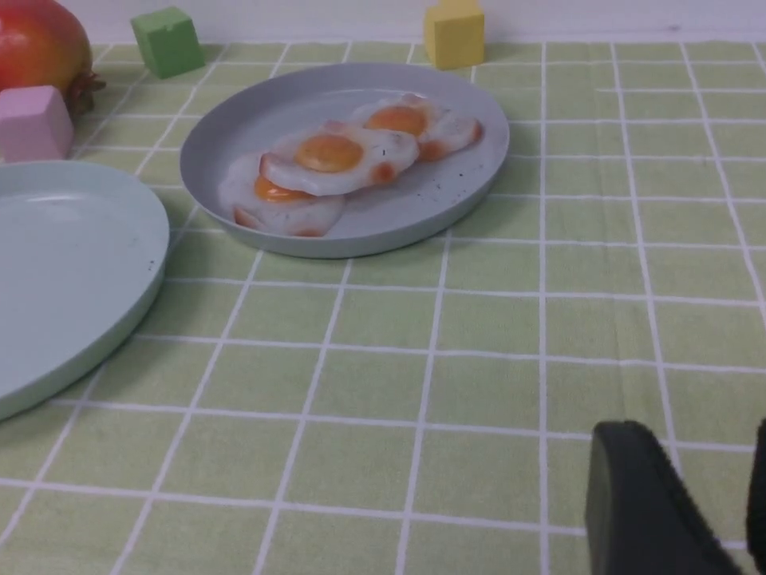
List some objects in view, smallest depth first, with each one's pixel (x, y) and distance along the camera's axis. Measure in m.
- fried egg: [254, 202], 0.391 m
- gray plate: [425, 200], 0.392 m
- fried egg: [334, 157], 0.396 m
- fried egg: [440, 131], 0.430 m
- green block: [167, 41], 0.513 m

